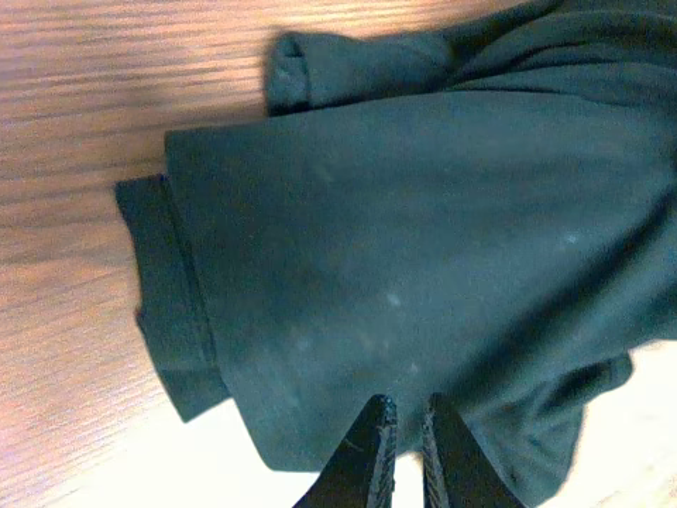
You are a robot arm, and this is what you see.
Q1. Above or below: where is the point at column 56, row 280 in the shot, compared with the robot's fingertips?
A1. Above.

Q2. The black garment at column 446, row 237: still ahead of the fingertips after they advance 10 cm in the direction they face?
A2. Yes.

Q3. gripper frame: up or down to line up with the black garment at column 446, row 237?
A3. Down.

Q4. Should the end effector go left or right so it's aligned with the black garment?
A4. Right.

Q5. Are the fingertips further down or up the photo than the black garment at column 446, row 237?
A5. Down.

